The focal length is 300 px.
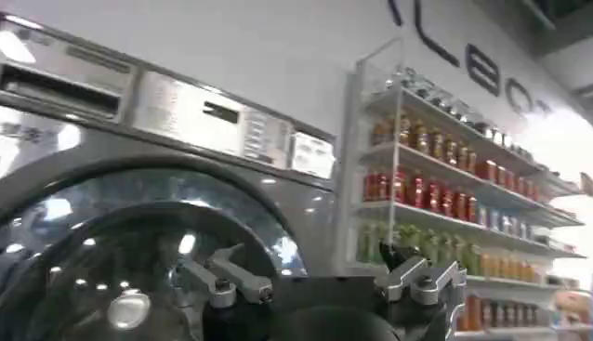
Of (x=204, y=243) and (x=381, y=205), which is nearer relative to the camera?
(x=204, y=243)

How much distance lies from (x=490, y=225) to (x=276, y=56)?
1.65 meters

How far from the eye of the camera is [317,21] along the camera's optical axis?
5.556 feet

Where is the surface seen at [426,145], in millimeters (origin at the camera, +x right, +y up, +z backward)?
(690, 133, -1604)

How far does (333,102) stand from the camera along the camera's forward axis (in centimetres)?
165.9

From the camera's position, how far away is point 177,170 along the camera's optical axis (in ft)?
1.58

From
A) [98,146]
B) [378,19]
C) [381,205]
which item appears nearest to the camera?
[98,146]

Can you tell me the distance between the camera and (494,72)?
2504 mm

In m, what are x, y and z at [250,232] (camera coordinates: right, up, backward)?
(-0.081, -0.110, -0.533)

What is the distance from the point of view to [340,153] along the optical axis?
5.407ft

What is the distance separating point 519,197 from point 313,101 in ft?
4.98

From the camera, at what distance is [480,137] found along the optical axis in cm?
175.0

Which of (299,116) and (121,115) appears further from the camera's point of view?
(299,116)

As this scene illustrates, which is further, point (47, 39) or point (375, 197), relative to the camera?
point (375, 197)

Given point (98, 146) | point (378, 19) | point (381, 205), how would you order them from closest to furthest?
point (98, 146) < point (381, 205) < point (378, 19)

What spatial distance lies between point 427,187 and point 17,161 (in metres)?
1.61

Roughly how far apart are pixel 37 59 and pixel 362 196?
1.39 metres

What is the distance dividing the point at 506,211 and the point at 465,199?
734 millimetres

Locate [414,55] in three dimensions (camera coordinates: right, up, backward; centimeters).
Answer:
(79.8, 78.0, -204.9)

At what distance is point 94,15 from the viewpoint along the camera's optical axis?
3.862 feet

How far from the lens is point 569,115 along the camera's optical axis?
3074 millimetres

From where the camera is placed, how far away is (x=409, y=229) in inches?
58.58

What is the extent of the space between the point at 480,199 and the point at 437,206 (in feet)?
2.03
